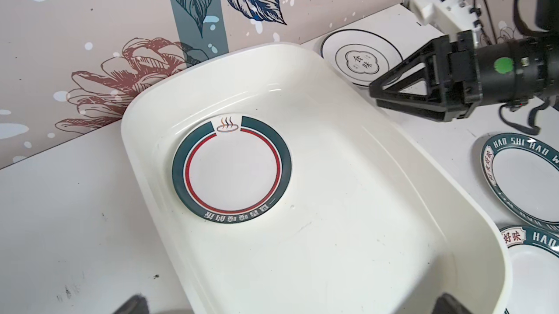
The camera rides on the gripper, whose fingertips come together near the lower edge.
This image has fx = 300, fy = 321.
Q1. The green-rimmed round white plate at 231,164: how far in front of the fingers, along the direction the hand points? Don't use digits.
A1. Thirty-two centimetres.

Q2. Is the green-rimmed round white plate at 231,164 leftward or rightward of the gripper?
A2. Left.

